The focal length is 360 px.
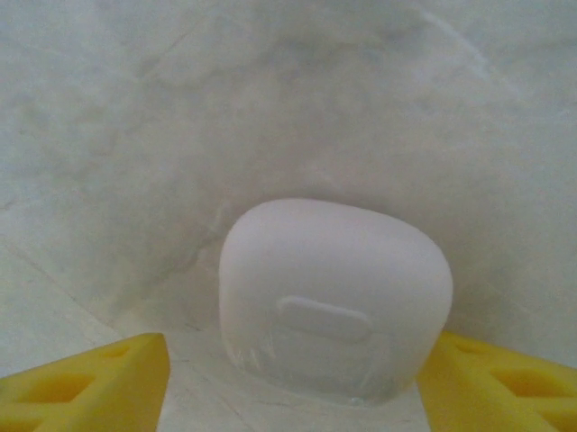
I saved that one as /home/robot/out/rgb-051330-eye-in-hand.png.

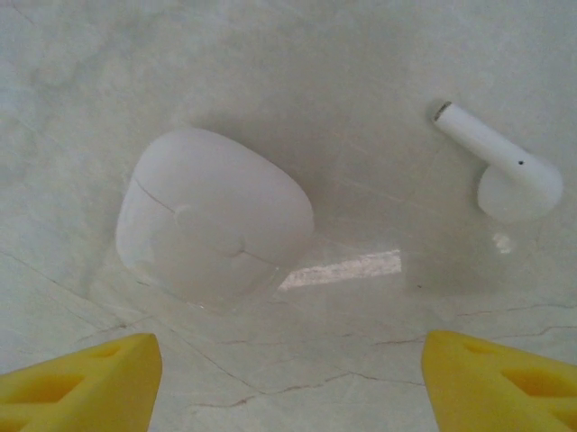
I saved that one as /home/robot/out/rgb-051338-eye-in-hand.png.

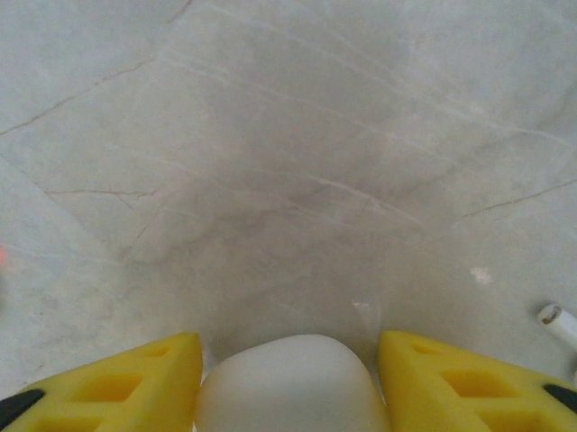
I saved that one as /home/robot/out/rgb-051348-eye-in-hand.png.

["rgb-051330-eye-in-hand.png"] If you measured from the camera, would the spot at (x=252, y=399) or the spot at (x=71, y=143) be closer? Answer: the spot at (x=71, y=143)
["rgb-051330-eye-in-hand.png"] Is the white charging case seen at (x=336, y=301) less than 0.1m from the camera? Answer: yes
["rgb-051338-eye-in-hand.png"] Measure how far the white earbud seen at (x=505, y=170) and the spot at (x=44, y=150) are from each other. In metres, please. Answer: 0.121m
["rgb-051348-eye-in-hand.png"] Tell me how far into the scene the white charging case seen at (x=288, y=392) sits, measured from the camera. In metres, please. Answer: 0.078m
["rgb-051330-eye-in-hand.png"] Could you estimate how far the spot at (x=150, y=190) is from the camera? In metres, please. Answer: 0.081m
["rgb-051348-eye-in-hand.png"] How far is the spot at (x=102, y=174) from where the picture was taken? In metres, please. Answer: 0.081m
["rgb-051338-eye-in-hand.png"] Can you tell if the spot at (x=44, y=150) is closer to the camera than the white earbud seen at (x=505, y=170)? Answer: no
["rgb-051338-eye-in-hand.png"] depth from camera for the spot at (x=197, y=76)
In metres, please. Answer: 0.086m
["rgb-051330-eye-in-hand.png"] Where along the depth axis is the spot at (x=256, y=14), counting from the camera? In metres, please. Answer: 0.063m
